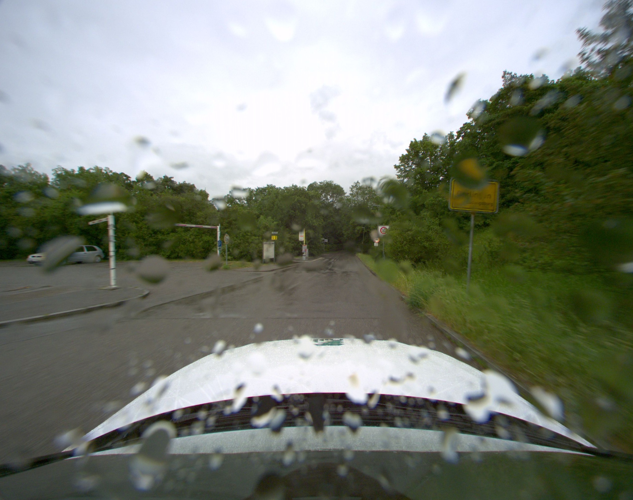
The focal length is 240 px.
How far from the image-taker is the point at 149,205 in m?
22.1

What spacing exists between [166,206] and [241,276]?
13.8 metres

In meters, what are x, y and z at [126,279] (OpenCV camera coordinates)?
(-8.05, 1.28, 9.82)

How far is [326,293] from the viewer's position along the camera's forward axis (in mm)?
7977

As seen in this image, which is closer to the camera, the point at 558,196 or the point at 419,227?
the point at 558,196

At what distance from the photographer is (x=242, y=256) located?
2170cm

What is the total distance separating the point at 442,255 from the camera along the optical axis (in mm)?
10151

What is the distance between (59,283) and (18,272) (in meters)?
6.51

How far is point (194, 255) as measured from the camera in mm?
21216

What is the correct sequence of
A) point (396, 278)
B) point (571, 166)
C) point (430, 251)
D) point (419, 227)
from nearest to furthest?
point (571, 166) → point (396, 278) → point (419, 227) → point (430, 251)

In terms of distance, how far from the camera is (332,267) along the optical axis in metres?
19.3

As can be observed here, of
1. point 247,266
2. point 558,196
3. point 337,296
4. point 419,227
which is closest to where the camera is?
point 558,196

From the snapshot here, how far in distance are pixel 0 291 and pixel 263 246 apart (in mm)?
16588

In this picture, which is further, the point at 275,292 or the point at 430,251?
the point at 430,251

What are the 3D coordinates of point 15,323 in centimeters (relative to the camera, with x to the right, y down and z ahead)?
(-594, 144, 461)

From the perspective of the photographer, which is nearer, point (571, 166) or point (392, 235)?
point (571, 166)

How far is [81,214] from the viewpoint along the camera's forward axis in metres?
19.9

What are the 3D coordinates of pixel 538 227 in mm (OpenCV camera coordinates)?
(3480, -337, 3791)

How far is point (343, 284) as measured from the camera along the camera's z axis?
34.3 feet

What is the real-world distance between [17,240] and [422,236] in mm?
32888

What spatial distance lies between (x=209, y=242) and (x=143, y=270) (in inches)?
407

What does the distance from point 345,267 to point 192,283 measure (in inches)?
493

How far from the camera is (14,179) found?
22366mm
